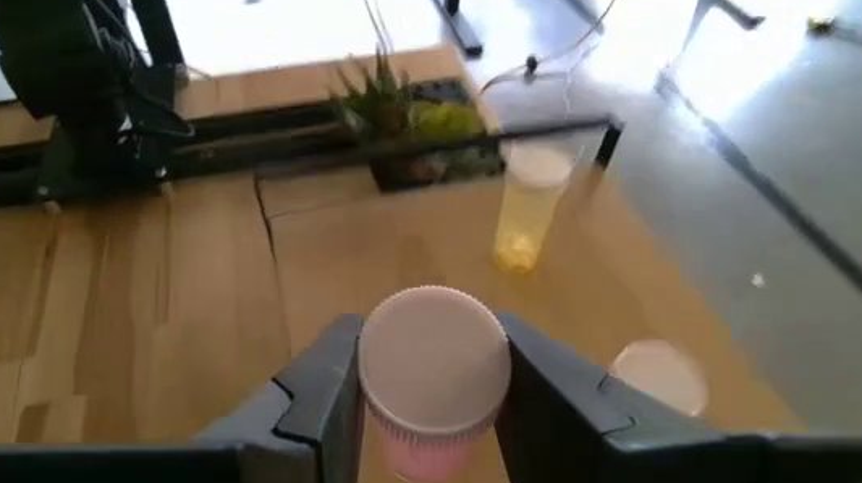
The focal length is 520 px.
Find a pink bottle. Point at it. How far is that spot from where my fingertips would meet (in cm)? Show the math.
Where the fingertips would meet: pixel (429, 332), depth ≈ 10.9 cm
Pink bottle: pixel (435, 369), depth ≈ 8.4 cm
Forward = object depth − fingertip depth = 8.4 − 10.9 = -2.5 cm
Right of the fingertips ≈ -0.1 cm
Down from the fingertips ≈ 0.2 cm
Straight-line distance = √(forward² + right² + down²) = √((-2.5)² + (-0.1)² + 0.2²) = 2.5 cm
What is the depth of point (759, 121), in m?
1.965
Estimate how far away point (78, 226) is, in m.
0.482
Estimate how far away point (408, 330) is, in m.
0.087
